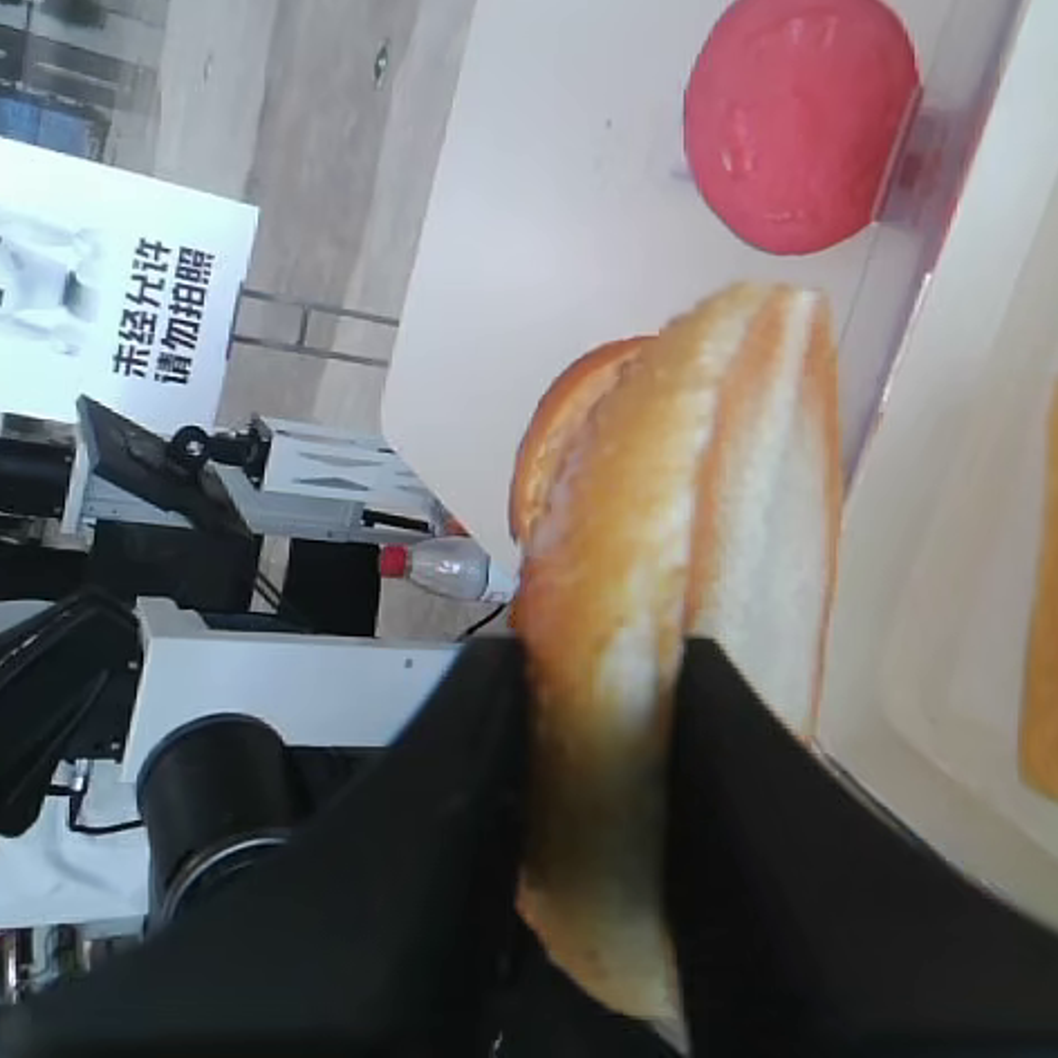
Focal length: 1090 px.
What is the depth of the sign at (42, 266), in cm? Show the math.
Real size ≈ 63.2 cm
Opposite edges: (12, 411), (65, 157)
Size in the image = √((65 - 12)² + (411 - 157)²) = 259 px
Depth = focal length × real size / size in the image = 1090 × 63.2 / 259 = 266.0 cm
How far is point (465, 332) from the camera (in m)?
0.646
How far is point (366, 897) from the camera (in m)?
0.070
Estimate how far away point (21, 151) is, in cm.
249.1
